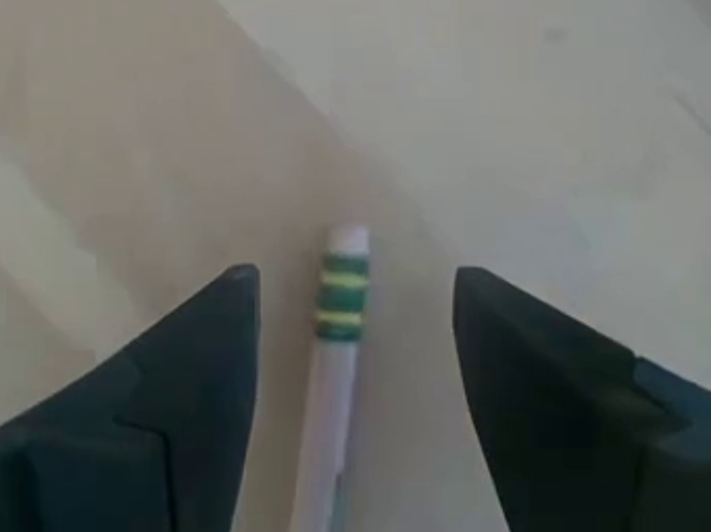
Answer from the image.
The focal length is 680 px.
How far ahead along the tool axis is the wood-coloured pencil at x=334, y=361 from the TCP, in cm? Digits only.
0.6

In the tool frame, what's the up-or-down component of the offset to the wood-coloured pencil at x=334, y=361 from the tool axis, in cm?
1.5 down

